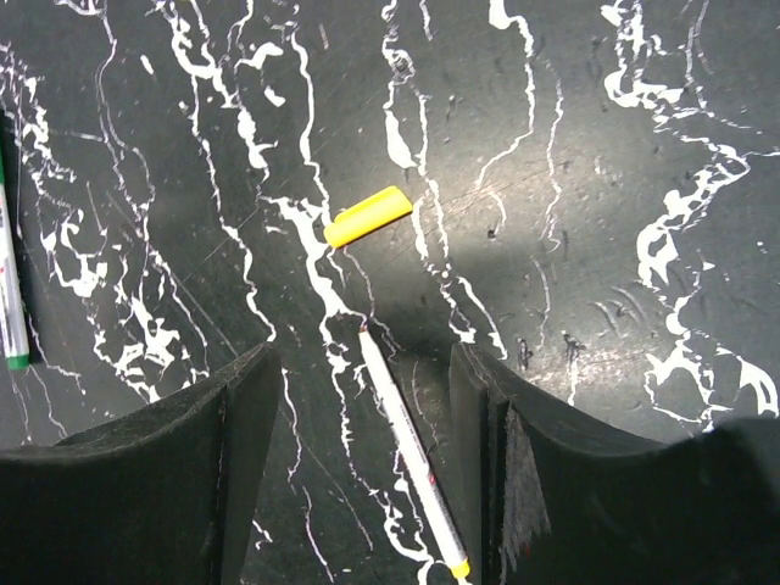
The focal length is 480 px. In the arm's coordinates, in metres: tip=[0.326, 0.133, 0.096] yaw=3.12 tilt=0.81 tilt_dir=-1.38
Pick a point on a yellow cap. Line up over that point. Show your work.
Yellow cap: at (383, 207)
Going straight down, the gripper lands at: (405, 316)
Gap right in the image ≈ -0.008 m
Gap up in the image ≈ 0.051 m
Image right, in the arm's axes = (cos(yaw), sin(yaw)) = (cos(3.12), sin(3.12)) = (-1.000, 0.022)
Image up, in the arm's axes = (-sin(yaw), cos(yaw)) = (-0.022, -1.000)
Move = gap right * image right + gap up * image up = -0.008 * (-1.000, 0.022) + 0.051 * (-0.022, -1.000) = (0.007, -0.051) m
Target = tip + move = (0.326, 0.133) + (0.007, -0.051) = (0.333, 0.082) m
Distance to move = sqrt(0.007^2 + (-0.051)^2) = 0.051 m
Lined up before moving (within 0.02 m)? 0.051 >= 0.02, so no
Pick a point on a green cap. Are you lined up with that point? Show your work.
Green cap: at (17, 362)
Going straight down, the gripper lands at: (405, 316)
Gap right in the image ≈ -0.210 m
Gap up in the image ≈ -0.031 m
Image right, in the arm's axes = (cos(yaw), sin(yaw)) = (cos(3.12), sin(3.12)) = (-1.000, 0.022)
Image up, in the arm's axes = (-sin(yaw), cos(yaw)) = (-0.022, -1.000)
Move = gap right * image right + gap up * image up = -0.210 * (-1.000, 0.022) + (-0.031) * (-0.022, -1.000) = (0.211, 0.026) m
Target = tip + move = (0.326, 0.133) + (0.211, 0.026) = (0.537, 0.159) m
Distance to move = sqrt(0.211^2 + 0.026^2) = 0.213 m
Lined up (within 0.02 m)? 0.213 >= 0.02, so no
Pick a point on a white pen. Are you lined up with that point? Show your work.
White pen: at (388, 393)
Going straight down, the gripper lands at: (405, 316)
Gap right in the image ≈ -0.006 m
Gap up in the image ≈ -0.036 m
Image right, in the arm's axes = (cos(yaw), sin(yaw)) = (cos(3.12), sin(3.12)) = (-1.000, 0.022)
Image up, in the arm's axes = (-sin(yaw), cos(yaw)) = (-0.022, -1.000)
Move = gap right * image right + gap up * image up = -0.006 * (-1.000, 0.022) + (-0.036) * (-0.022, -1.000) = (0.007, 0.036) m
Target = tip + move = (0.326, 0.133) + (0.007, 0.036) = (0.333, 0.169) m
Distance to move = sqrt(0.007^2 + 0.036^2) = 0.037 m
Lined up (within 0.02 m)? 0.037 >= 0.02, so no
